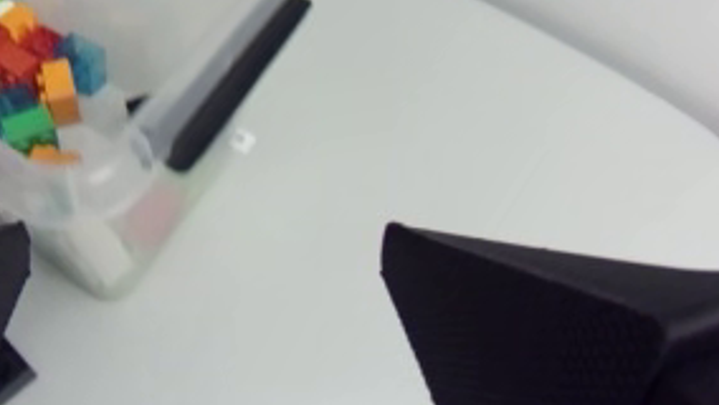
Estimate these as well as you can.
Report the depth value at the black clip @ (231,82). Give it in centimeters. About 19.7 centimeters from the camera.
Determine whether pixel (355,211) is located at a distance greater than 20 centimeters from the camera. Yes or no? Yes.
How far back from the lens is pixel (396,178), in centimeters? I'd say 39.5 centimeters.
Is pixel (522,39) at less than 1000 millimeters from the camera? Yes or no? Yes.
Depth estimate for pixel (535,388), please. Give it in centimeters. About 7.6 centimeters.
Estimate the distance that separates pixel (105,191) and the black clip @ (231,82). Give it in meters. They're about 0.065 meters apart.
